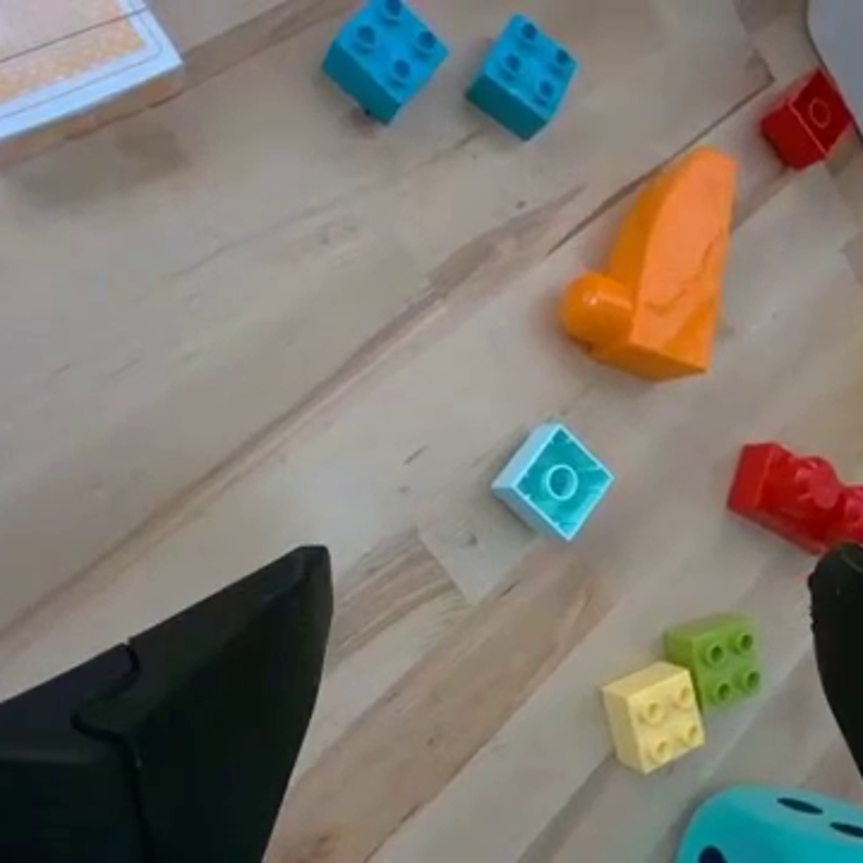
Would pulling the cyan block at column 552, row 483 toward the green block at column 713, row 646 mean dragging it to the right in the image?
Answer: yes
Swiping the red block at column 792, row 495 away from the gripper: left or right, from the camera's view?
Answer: right
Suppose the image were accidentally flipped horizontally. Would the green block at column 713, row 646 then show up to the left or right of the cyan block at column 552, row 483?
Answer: left
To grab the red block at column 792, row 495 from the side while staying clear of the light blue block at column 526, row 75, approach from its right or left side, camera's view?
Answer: right
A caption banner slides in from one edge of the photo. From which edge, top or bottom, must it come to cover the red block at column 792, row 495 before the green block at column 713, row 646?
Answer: top
